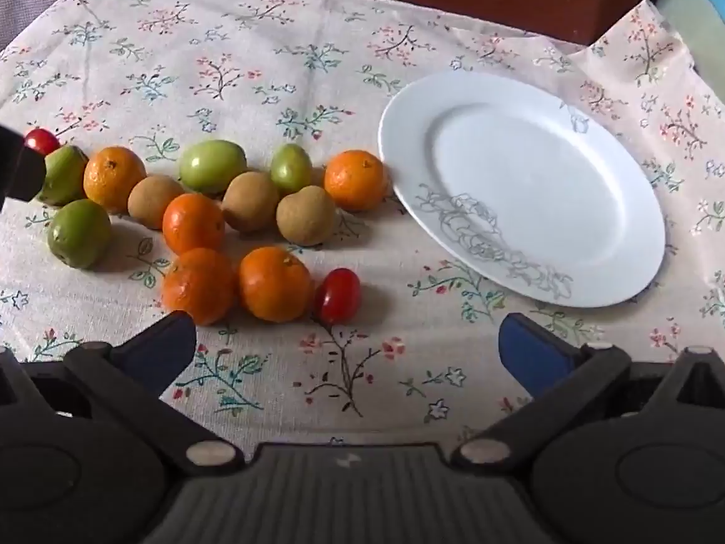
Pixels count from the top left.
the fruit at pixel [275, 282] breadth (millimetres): 27
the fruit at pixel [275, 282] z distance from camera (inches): 6.6
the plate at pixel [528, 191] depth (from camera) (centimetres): 26.6
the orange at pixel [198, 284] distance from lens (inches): 6.3
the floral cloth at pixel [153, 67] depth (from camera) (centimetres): 29.8
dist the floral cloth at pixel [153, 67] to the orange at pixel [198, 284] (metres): 0.205
